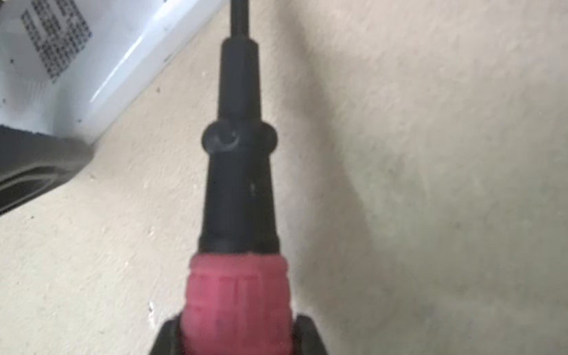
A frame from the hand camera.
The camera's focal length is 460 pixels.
Input: What's the distance to the spot at (2, 52) from the camera position? Measure in cm. Tell me briefly.
Output: 14 centimetres, roughly.
Input: Of the spot at (509, 270) and the spot at (103, 268), which one is farther from the camera? Tell me briefly.
Output: The spot at (103, 268) is the farther one.
Input: Can you see whether the spot at (113, 156) or the spot at (446, 252) is farther from the camera? Tell me briefly.
Output: The spot at (113, 156).
Input: I'd like the distance from the camera to the spot at (258, 321). Measure in cm. Tell me briefly.
Output: Estimated at 8 centimetres.
